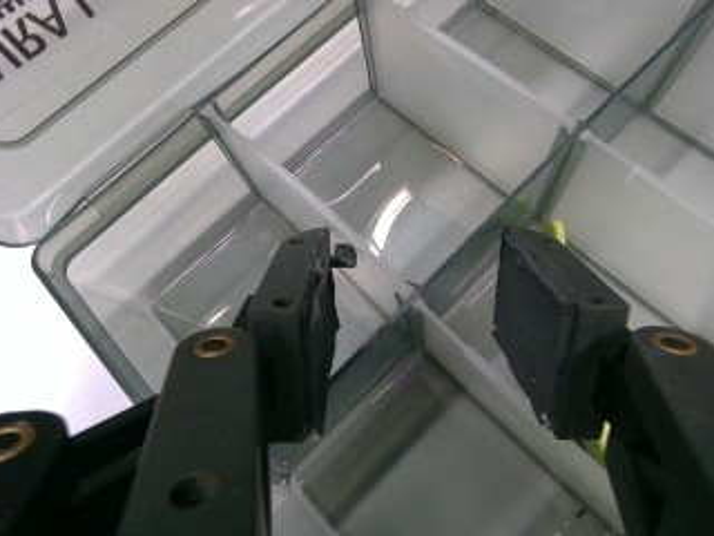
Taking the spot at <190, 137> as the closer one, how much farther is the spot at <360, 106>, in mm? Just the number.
41
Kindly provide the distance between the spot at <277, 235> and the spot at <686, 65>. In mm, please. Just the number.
118
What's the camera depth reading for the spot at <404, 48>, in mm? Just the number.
120
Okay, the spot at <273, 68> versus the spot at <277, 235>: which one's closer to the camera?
spot at <273, 68>
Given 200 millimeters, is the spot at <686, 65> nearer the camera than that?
Yes.
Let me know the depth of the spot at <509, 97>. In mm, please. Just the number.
103
